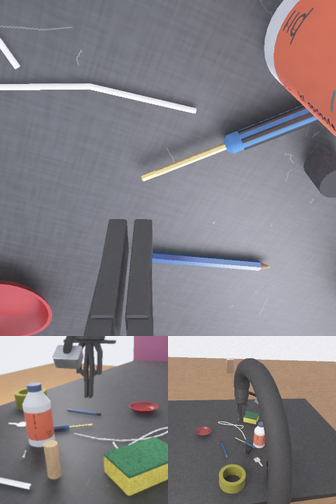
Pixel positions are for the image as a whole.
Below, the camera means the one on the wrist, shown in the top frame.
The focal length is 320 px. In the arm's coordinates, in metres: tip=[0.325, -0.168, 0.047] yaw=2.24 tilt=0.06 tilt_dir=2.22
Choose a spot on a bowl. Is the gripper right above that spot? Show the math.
Bowl: at (1, 309)
Spot straight below the gripper: (132, 125)
Offset right in the picture ≈ -0.123 m
Offset up in the picture ≈ -0.177 m
Picture right, in the arm's axes = (cos(yaw), sin(yaw)) = (cos(2.24), sin(2.24)) = (-0.620, 0.784)
Picture up, in the arm's axes = (-sin(yaw), cos(yaw)) = (-0.784, -0.620)
Move = offset right · picture right + offset up · picture up = -0.123 · (-0.620, 0.784) + (-0.177) · (-0.784, -0.620) = (0.215, 0.013) m
New position = tip + move = (0.325, -0.168) + (0.215, 0.013) = (0.540, -0.155) m
Distance to move = √(0.215² + 0.013²) = 0.215 m
Lined up (within 0.02 m)? 0.215 ≥ 0.02, so no
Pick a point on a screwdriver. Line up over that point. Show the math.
Screwdriver: at (249, 136)
Spot straight below the gripper: (132, 125)
Offset right in the picture ≈ 0.069 m
Offset up in the picture ≈ -0.003 m
Picture right, in the arm's axes = (cos(yaw), sin(yaw)) = (cos(2.24), sin(2.24)) = (-0.620, 0.784)
Picture up, in the arm's axes = (-sin(yaw), cos(yaw)) = (-0.784, -0.620)
Move = offset right · picture right + offset up · picture up = 0.069 · (-0.620, 0.784) + (-0.003) · (-0.784, -0.620) = (-0.040, 0.056) m
New position = tip + move = (0.325, -0.168) + (-0.040, 0.056) = (0.285, -0.112) m
Distance to move = √((-0.040)² + 0.056²) = 0.069 m
Lined up already (within 0.02 m)? 0.069 ≥ 0.02, so no
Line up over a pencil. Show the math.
Pencil: at (208, 261)
Spot straight below the gripper: (132, 125)
Offset right in the picture ≈ 0.056 m
Offset up in the picture ≈ -0.122 m
Picture right, in the arm's axes = (cos(yaw), sin(yaw)) = (cos(2.24), sin(2.24)) = (-0.620, 0.784)
Picture up, in the arm's axes = (-sin(yaw), cos(yaw)) = (-0.784, -0.620)
Move = offset right · picture right + offset up · picture up = 0.056 · (-0.620, 0.784) + (-0.122) · (-0.784, -0.620) = (0.061, 0.120) m
New position = tip + move = (0.325, -0.168) + (0.061, 0.120) = (0.386, -0.048) m
Distance to move = √(0.061² + 0.120²) = 0.135 m
Lined up already (within 0.02 m)? 0.135 ≥ 0.02, so no
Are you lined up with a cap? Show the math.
Cap: at (329, 173)
Spot straight below the gripper: (132, 125)
Offset right in the picture ≈ 0.119 m
Offset up in the picture ≈ -0.023 m
Picture right, in the arm's axes = (cos(yaw), sin(yaw)) = (cos(2.24), sin(2.24)) = (-0.620, 0.784)
Picture up, in the arm's axes = (-sin(yaw), cos(yaw)) = (-0.784, -0.620)
Move = offset right · picture right + offset up · picture up = 0.119 · (-0.620, 0.784) + (-0.023) · (-0.784, -0.620) = (-0.056, 0.108) m
New position = tip + move = (0.325, -0.168) + (-0.056, 0.108) = (0.269, -0.060) m
Distance to move = √((-0.056)² + 0.108²) = 0.122 m
Lined up (within 0.02 m)? 0.122 ≥ 0.02, so no
